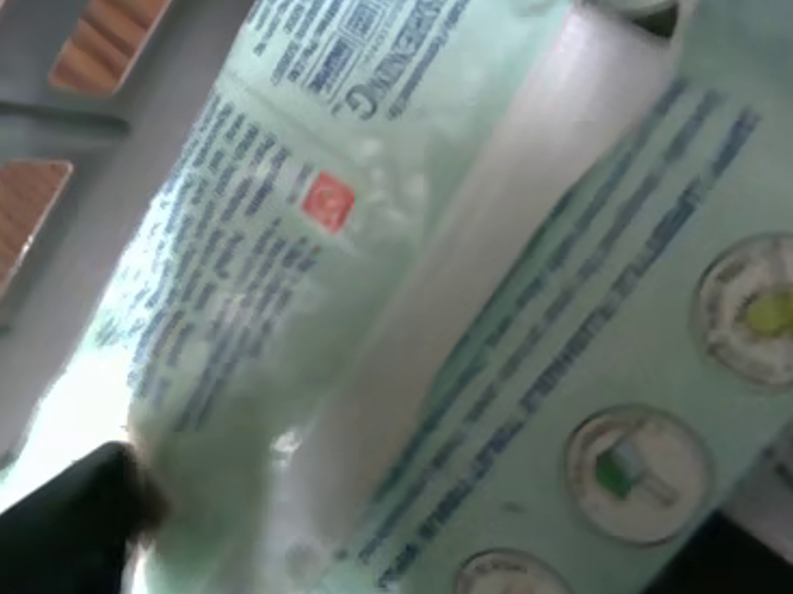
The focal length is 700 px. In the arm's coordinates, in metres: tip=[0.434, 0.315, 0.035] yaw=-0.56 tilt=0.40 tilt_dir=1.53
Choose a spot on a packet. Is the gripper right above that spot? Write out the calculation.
Packet: pixel (413, 478)
Spot straight below the gripper: (353, 483)
Error right in the image ≈ 0.011 m
Error up in the image ≈ 0.011 m
Image right, in the arm's axes = (cos(yaw), sin(yaw)) = (cos(-0.56), sin(-0.56)) = (0.847, -0.531)
Image up, in the arm's axes = (-sin(yaw), cos(yaw)) = (0.531, 0.847)
Move = error right × image right + error up × image up = 0.011 × (0.847, -0.531) + 0.011 × (0.531, 0.847) = (0.015, 0.003) m
Goal = tip + move = (0.434, 0.315) + (0.015, 0.003) = (0.449, 0.318) m
Length of the move = √(0.015² + 0.003²) = 0.015 m
Lined up (within 0.02 m)? 0.015 < 0.02, so yes
